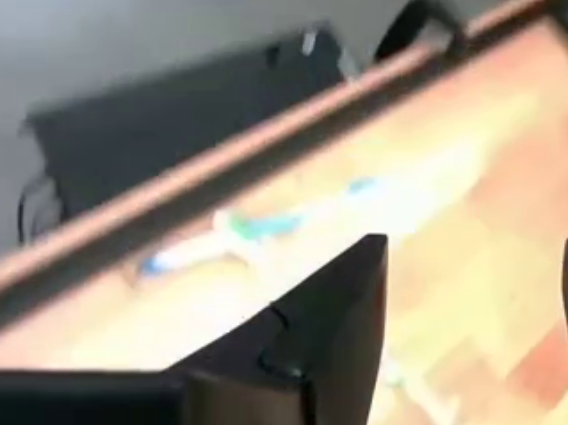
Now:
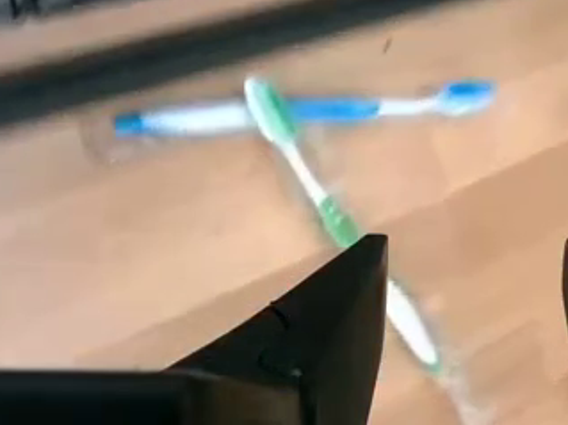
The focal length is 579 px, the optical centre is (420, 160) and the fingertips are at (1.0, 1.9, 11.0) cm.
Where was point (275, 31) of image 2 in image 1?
[233, 179]
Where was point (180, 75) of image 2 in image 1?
[176, 223]
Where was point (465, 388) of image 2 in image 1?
[430, 395]
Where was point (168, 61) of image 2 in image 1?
[165, 218]
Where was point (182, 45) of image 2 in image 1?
[174, 203]
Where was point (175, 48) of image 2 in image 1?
[170, 206]
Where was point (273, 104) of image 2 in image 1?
[237, 224]
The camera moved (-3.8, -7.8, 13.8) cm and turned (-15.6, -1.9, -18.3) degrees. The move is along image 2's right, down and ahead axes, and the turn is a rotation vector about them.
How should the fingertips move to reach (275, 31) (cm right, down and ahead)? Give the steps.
Match in image 1: (233, 179)
Lens distortion: small
Without the rotation = (233, 179) rotated by (15.6, 1.9, 18.3) degrees = (276, -38)
Shift in y = -38 − 31 = -69 px
Pixels from centre = -38 − 160 = -198 px
Depth = (focal length × move down − pixels from centre × move ahead) ÷ shift = (579 × (-7.8) − (-198) × 13.8) ÷ (-69) = (-4516.2 − (-2732.4)) ÷ (-69) = -1783.8 ÷ (-69) = 25.9 cm
Right of the camera = (x − centre x) × depth ÷ focal length = (275 − 420) × 25.9 ÷ 579 = -6.5 cm
Down from the camera = (y − centre y) × depth ÷ focal length = (31 − 160) × 25.9 ÷ 579 = -5.8 cm
Offset = (right, down, depth) − fingertips = (-6.5, -5.8, 25.9) − (1.0, 1.9, 11.0) = (-7.5, -7.7, 14.9) cm
Between the fingers? no
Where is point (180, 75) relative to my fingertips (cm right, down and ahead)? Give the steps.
Match in image 1: (176, 223)
Lens distortion: small
Without the rotation = (176, 223) rotated by (15.6, 1.9, 18.3) degrees = (210, -11)
Shift in y = -11 − 75 = -86 px
Pixels from centre = -11 − 160 = -171 px
Depth = (focal length × move down − pixels from centre × move ahead) ÷ shift = (579 × (-7.8) − (-171) × 13.8) ÷ (-86) = (-4516.2 − (-2359.8)) ÷ (-86) = -2156.4 ÷ (-86) = 25.1 cm
Right of the camera = (x − centre x) × depth ÷ focal length = (180 − 420) × 25.1 ÷ 579 = -10.4 cm
Down from the camera = (y − centre y) × depth ÷ focal length = (75 − 160) × 25.1 ÷ 579 = -3.7 cm
Offset = (right, down, depth) − fingertips = (-10.4, -3.7, 25.1) − (1.0, 1.9, 11.0) = (-11.4, -5.6, 14.1) cm
Between the fingers? no
